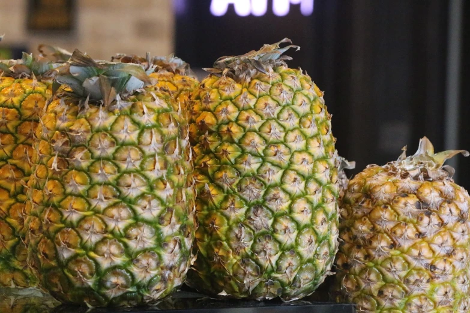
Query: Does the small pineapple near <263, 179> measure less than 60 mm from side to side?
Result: No
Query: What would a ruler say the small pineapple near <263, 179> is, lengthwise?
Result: Roughly 204 mm at its longest.
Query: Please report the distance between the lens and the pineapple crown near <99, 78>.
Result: Depth: 613 mm.
